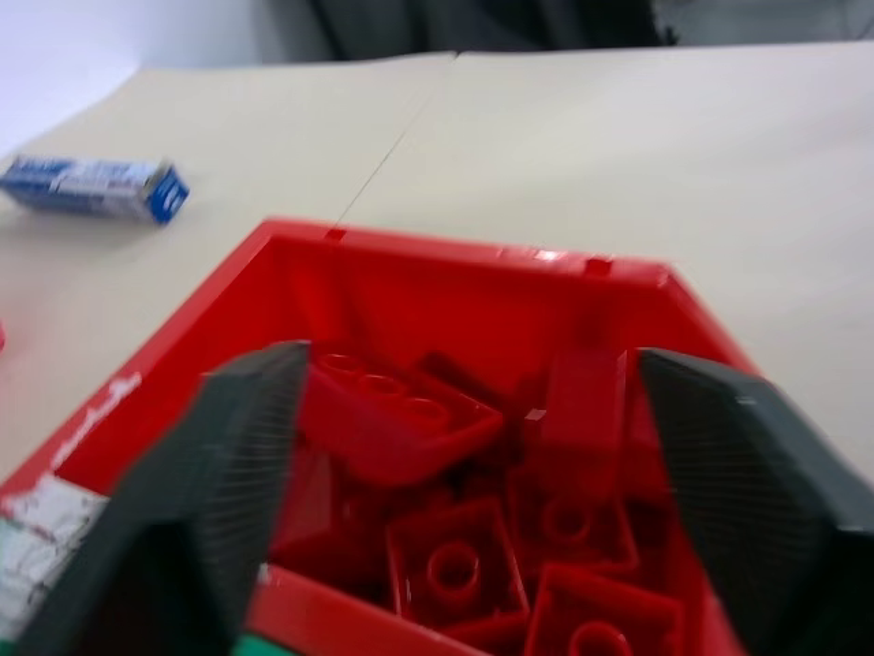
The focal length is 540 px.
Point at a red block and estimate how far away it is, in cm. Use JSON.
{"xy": [587, 614], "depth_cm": 13.0}
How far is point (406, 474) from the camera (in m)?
0.151
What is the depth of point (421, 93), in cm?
49.6
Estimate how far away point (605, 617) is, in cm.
12.9
